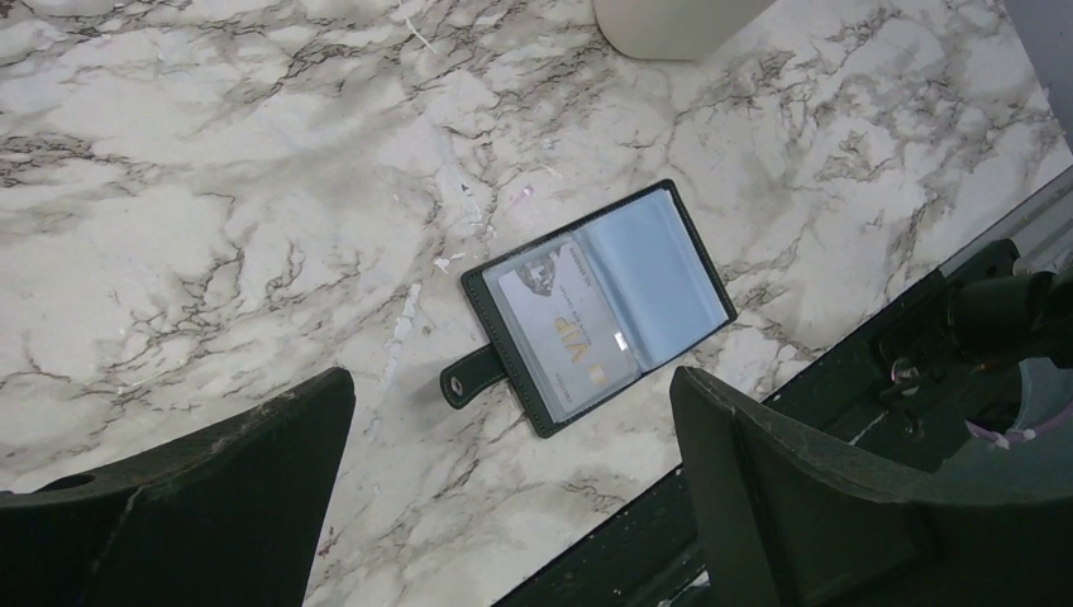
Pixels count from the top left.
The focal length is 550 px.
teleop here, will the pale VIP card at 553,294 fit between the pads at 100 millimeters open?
yes
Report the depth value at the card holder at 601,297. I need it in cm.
The card holder at 601,297 sits about 32.6 centimeters away.
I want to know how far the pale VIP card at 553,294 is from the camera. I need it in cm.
Approximately 31.4 centimeters.
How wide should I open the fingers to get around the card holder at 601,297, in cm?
10.2 centimeters wide.
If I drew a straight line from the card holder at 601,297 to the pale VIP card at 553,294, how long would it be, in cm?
Roughly 3.1 centimeters.
